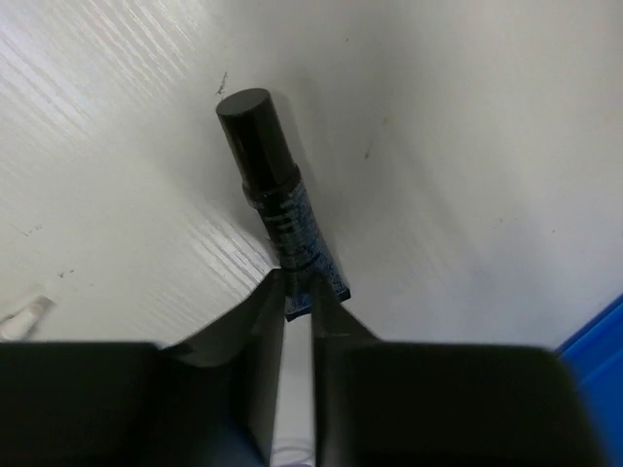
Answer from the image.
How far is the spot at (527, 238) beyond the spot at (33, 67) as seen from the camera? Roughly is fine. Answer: 5 centimeters
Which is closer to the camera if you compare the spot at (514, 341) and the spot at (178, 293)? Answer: the spot at (178, 293)
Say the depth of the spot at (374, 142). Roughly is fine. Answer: 13 centimeters
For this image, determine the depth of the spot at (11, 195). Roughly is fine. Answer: 13 centimeters
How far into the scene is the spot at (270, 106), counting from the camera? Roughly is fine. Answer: 10 centimeters
